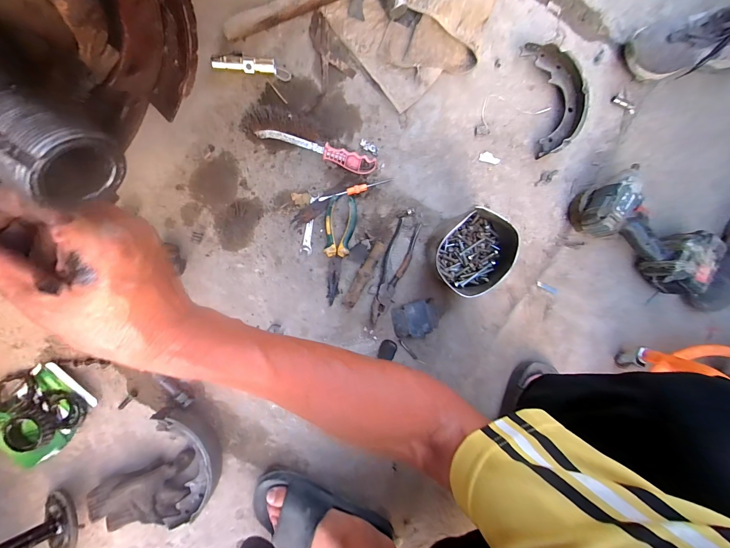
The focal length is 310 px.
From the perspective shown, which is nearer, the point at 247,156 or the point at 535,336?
the point at 247,156

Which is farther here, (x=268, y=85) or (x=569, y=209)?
(x=569, y=209)

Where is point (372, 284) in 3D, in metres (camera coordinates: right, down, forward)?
(0.013, 0.019, 0.583)

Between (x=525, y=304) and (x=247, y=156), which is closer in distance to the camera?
(x=247, y=156)

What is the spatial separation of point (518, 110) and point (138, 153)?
0.673 meters

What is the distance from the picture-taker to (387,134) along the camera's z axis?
57.0 cm

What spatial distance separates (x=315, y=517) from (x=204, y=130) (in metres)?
0.690

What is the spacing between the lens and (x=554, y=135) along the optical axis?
1.902 ft

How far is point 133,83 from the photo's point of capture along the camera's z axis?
21.5 centimetres

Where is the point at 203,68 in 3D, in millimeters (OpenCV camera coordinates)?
(-267, -339, 515)

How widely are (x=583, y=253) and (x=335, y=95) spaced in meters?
0.556

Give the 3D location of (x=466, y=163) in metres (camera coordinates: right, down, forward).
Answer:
(0.192, -0.210, 0.591)

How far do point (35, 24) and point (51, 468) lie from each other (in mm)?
696

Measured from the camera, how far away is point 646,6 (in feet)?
2.002

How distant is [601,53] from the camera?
60.5 centimetres

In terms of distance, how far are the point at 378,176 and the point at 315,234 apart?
0.517 feet

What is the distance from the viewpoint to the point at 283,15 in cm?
52.4

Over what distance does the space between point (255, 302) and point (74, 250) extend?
0.403 m

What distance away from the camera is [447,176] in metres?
0.586

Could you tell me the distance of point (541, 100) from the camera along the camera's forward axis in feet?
1.951

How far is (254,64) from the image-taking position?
517 mm
